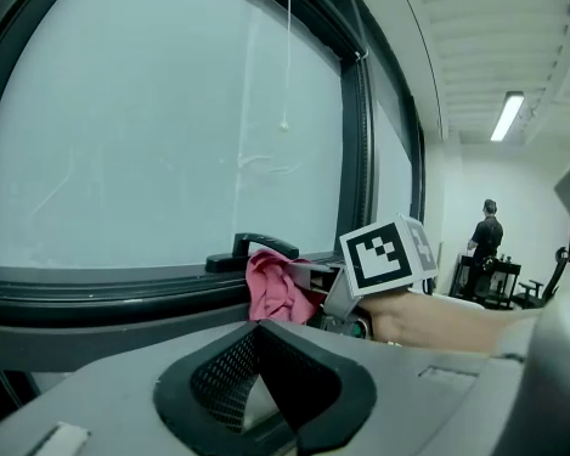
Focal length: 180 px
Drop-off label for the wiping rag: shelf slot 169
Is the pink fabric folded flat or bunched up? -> Bunched up
Find the distance between the cloth at x=275, y=286 and the camera. -> 0.280 meters
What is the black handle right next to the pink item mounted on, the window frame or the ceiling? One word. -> Frame
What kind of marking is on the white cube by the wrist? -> It has a black and white square fiducial-style pattern.
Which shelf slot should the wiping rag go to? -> Slot 169
